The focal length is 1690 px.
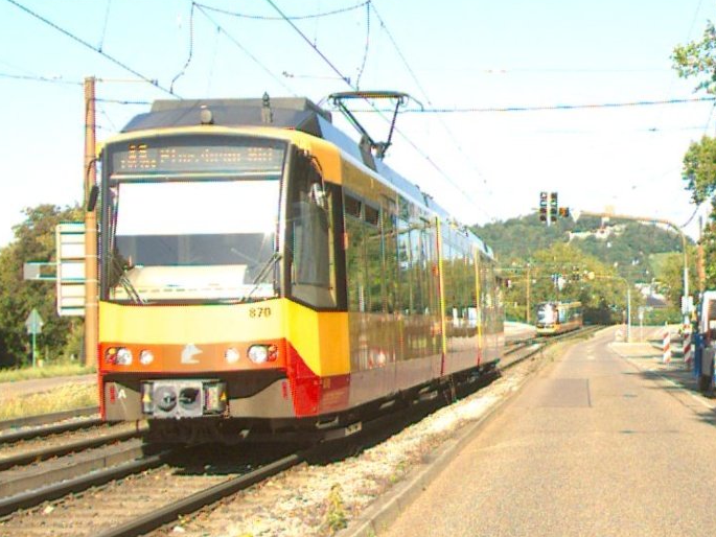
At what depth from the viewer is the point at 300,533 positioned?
11.8 metres

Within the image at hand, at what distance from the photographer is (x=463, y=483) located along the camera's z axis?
16.3 m

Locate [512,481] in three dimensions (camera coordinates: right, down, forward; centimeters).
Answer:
(150, 198, 1639)

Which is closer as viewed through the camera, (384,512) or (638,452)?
(384,512)

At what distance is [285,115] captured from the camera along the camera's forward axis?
731 inches

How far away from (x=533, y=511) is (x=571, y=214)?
165ft

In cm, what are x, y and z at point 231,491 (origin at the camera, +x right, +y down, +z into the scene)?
(-110, 187, 1513)

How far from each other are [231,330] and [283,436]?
2.31 metres

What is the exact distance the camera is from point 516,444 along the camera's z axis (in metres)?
21.4

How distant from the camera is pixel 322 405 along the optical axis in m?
17.8

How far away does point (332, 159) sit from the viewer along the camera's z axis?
18.5 m

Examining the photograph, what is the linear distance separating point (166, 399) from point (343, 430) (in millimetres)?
3299

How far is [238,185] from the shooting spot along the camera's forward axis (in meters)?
17.7

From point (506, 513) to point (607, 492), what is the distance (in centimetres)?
186

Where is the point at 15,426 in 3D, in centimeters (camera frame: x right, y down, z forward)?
(-529, 236, 2742)

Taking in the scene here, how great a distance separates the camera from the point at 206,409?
16807 millimetres

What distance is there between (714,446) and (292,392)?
240 inches

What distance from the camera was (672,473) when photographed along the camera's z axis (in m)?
17.1

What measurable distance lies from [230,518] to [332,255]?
5.49 metres
